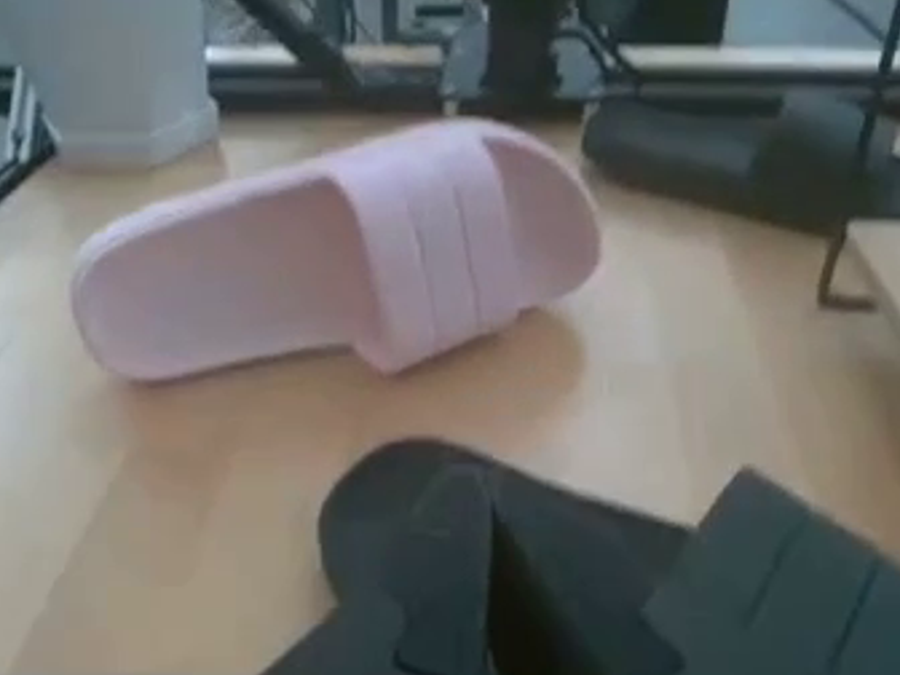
### With a barrier placed midway between the black slide at 756,167 and the pale pink slide at 381,250, which side of it in the image, left or right, would the arm reach to grab the black slide at 756,167?
Right.

### If the image were rotated 90 degrees counterclockwise, would the black slide at 756,167 be below or above the pale pink slide at 381,250?
Above.

